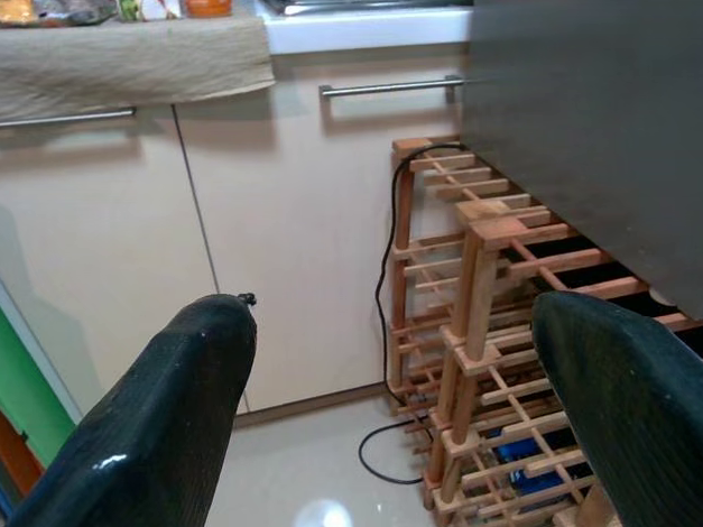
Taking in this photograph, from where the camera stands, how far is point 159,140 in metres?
0.58

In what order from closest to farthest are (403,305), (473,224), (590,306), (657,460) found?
(657,460), (590,306), (473,224), (403,305)

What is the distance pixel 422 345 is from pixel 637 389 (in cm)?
79.7

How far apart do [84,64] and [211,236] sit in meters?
0.26

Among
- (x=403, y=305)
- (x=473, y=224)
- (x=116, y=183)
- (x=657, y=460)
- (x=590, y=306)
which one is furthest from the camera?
(x=403, y=305)

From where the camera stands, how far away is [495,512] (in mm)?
681

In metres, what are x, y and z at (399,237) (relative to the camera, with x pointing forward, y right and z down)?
(0.728, 0.077, -0.042)

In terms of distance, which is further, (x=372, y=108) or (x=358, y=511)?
(x=358, y=511)

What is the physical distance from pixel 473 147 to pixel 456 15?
0.544ft

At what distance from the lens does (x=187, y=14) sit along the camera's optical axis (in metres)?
0.55

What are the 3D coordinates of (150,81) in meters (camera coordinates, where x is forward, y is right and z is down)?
(0.511, -0.224, -0.204)

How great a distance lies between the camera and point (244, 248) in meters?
0.69

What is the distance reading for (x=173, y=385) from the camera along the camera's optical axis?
6.5 centimetres

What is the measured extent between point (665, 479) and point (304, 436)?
3.137ft

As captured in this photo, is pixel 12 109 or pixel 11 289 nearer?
pixel 12 109

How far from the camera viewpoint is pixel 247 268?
71.6 cm

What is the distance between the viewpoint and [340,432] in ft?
3.13

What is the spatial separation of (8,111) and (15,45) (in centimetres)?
7.4

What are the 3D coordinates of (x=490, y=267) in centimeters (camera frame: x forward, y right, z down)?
(45.9, 14.1, 0.4)

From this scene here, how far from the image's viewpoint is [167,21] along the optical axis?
51.6 cm

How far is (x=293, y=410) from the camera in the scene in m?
0.99

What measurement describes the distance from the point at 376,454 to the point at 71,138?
75.5 centimetres

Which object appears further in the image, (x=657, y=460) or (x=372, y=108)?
(x=372, y=108)
